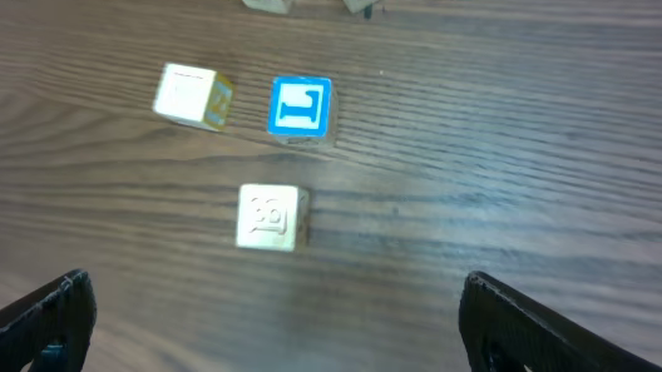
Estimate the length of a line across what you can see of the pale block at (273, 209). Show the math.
Real span ≈ 3.0 cm
Opposite edges: (270, 250), (275, 186)
Apparent span = √((275 - 270)² + (250 - 186)²) = 64 px
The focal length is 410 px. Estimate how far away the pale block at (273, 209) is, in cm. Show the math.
Distance = focal length · real span / apparent span = 410 · 3.0 / 64 = 19.2 cm
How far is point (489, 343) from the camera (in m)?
0.083
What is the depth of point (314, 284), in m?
0.212
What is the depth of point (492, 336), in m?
0.082
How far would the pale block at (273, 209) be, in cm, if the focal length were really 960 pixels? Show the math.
Distance = focal length · real span / apparent span = 960 · 3.0 / 64 = 45.0 cm
